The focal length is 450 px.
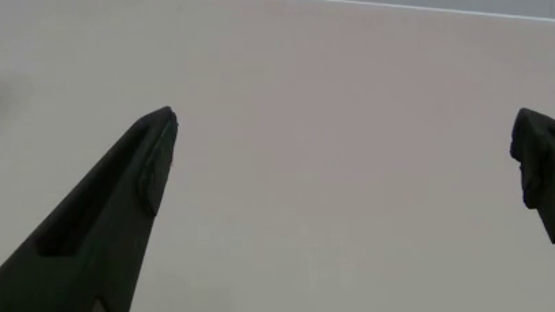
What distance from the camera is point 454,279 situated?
32.3 cm

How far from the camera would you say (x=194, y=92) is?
0.485 metres

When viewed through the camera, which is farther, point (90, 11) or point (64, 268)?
point (90, 11)

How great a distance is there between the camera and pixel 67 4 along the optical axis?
0.641m

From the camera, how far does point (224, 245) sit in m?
0.354

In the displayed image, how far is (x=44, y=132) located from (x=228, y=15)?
27.2 cm

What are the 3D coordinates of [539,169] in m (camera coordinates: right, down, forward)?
(0.062, 0.003, 0.100)

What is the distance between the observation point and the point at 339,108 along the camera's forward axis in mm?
457

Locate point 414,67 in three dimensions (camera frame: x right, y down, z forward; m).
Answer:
(0.160, -0.102, 0.500)

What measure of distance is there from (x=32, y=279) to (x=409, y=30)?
558 mm

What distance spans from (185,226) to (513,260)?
25.8 cm

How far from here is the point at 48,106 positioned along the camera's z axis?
48.3 centimetres

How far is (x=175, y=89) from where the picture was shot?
0.490 meters

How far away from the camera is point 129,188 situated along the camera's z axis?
9.2cm

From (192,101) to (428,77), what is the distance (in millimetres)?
262

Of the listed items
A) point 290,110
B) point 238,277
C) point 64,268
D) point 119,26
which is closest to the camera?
point 64,268

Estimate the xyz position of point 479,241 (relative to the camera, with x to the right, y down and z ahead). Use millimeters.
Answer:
(160, 68, 343)

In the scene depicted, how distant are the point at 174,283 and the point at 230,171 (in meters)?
0.110

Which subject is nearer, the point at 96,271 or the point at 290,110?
the point at 96,271

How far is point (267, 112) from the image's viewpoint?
1.497ft

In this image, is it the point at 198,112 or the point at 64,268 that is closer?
the point at 64,268

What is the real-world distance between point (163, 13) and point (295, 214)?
0.382m

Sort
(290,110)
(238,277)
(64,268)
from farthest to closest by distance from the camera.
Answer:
(290,110) > (238,277) > (64,268)
